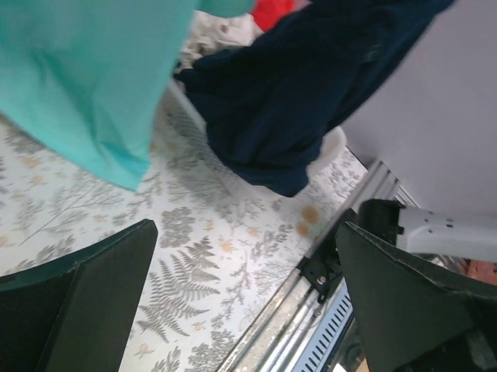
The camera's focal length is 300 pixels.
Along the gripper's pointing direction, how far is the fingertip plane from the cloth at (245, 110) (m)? About 0.279 meters, forward only.
